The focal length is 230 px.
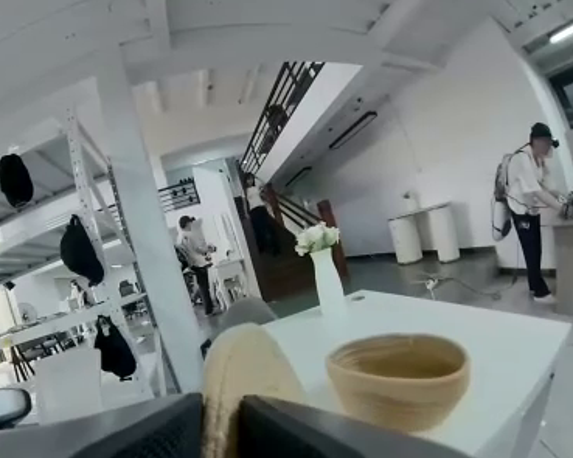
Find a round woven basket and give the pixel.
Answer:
[399,376]

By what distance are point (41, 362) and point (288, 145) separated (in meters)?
4.464

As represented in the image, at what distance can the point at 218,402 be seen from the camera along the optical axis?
8.4 centimetres

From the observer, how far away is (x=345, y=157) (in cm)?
464.3

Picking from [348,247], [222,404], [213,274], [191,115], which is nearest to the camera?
[222,404]

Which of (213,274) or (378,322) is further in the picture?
(213,274)

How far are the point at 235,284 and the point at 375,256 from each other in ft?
9.405

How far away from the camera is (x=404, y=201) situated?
3.689 m

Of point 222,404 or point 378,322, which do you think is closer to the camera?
point 222,404

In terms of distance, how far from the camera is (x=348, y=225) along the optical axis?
504.9 centimetres

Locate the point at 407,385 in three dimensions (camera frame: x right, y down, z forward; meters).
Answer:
(0.163, 0.183, 0.249)

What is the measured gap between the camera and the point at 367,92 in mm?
3308

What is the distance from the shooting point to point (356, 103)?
353.8 centimetres

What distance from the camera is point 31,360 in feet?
4.226

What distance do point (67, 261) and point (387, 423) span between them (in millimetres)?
1005

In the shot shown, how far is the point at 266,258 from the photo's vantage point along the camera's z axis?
382.5 centimetres

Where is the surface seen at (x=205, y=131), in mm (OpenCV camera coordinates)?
(-2085, -2780, 6186)

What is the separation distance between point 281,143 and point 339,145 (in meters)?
1.034
